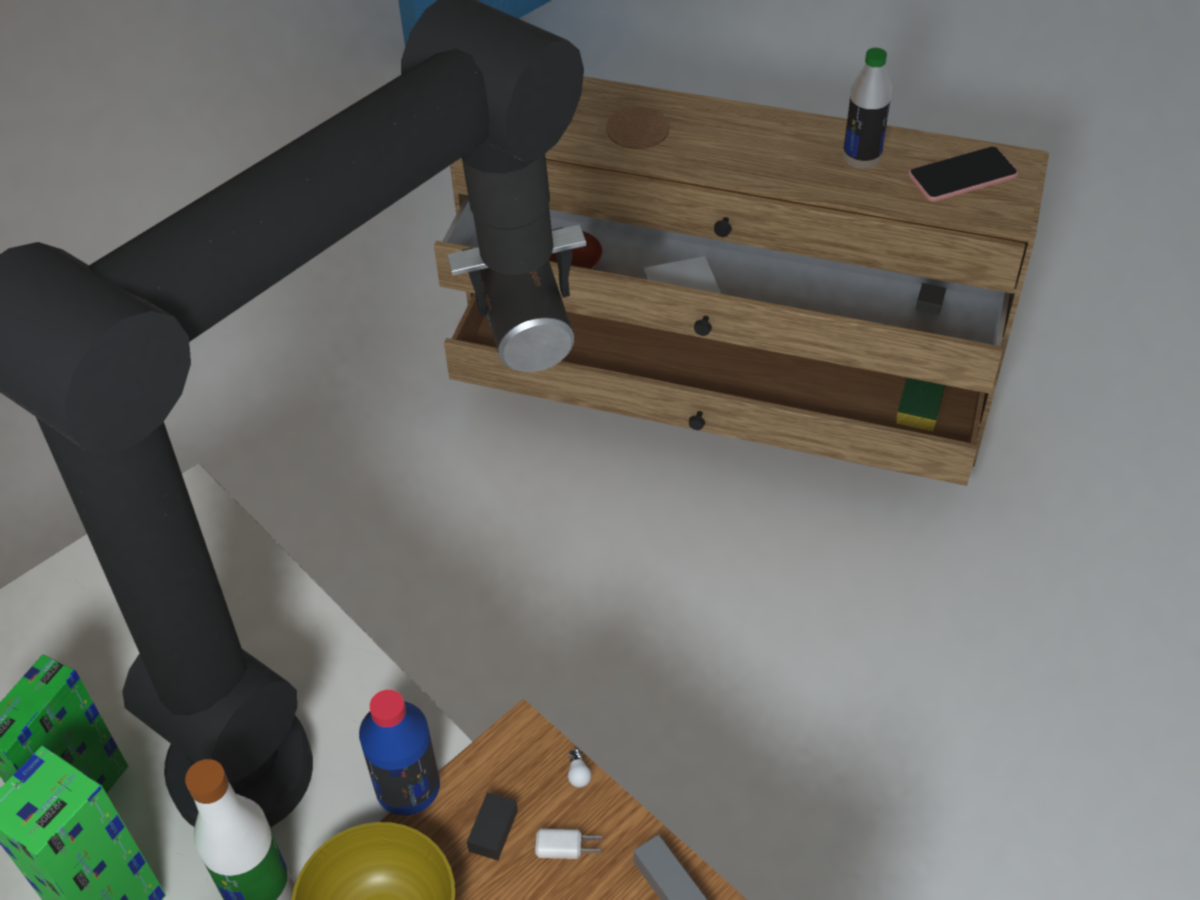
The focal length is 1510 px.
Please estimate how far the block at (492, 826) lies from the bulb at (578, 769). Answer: 0.10 metres
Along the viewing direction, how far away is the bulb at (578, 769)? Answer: 1.41 metres
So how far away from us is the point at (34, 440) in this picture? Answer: 2.66 metres
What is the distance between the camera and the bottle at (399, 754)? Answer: 1.33 metres
